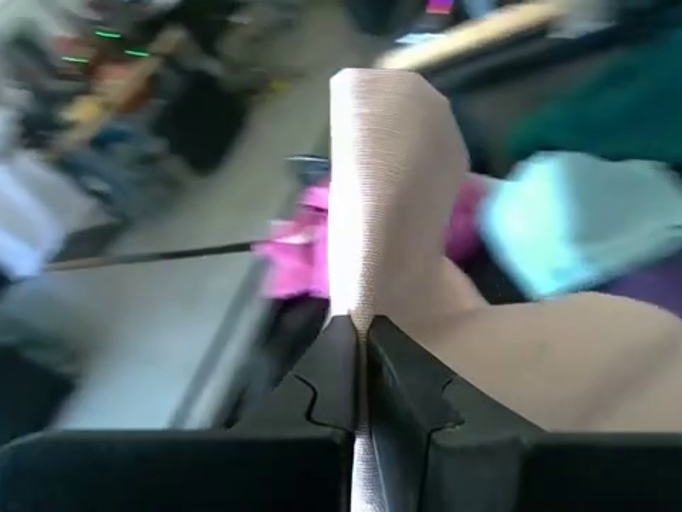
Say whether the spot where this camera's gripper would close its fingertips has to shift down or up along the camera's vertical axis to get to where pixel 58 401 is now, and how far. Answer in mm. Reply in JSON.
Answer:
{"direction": "down", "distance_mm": 828}

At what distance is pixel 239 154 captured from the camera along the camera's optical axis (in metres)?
3.785

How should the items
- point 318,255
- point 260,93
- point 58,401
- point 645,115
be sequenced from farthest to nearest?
point 260,93 → point 58,401 → point 318,255 → point 645,115

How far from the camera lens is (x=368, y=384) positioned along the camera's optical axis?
9.1cm

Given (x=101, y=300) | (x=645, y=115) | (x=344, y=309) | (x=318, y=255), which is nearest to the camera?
(x=344, y=309)

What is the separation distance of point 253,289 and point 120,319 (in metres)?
1.241

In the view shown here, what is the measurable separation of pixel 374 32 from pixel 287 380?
3808mm

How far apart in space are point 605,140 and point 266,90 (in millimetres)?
4315

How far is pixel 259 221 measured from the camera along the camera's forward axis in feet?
9.284

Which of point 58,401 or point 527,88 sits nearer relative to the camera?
point 527,88

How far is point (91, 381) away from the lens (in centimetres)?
268.9

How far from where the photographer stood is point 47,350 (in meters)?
2.808

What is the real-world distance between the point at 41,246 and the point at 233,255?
6.998ft

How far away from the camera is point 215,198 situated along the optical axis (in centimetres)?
348.1

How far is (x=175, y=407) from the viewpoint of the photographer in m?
2.108

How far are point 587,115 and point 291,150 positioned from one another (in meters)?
2.899

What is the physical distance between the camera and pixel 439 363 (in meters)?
0.080

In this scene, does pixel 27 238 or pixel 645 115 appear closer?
pixel 645 115

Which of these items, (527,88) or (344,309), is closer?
(344,309)

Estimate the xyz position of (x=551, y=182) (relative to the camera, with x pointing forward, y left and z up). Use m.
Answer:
(0.375, -0.168, 0.058)

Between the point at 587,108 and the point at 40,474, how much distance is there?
53.3 cm

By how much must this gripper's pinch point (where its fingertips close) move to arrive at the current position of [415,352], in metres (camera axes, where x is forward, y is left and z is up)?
(-0.025, -0.009, 0.003)

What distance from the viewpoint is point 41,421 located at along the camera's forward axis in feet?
8.126

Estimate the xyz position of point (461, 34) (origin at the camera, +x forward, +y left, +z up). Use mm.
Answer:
(755, -193, 358)

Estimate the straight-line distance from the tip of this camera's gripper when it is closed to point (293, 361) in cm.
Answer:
34.7

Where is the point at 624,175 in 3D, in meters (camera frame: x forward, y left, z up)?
(0.385, -0.231, 0.066)

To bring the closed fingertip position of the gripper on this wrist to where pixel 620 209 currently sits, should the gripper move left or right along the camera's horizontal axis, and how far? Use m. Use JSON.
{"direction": "right", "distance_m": 0.207}
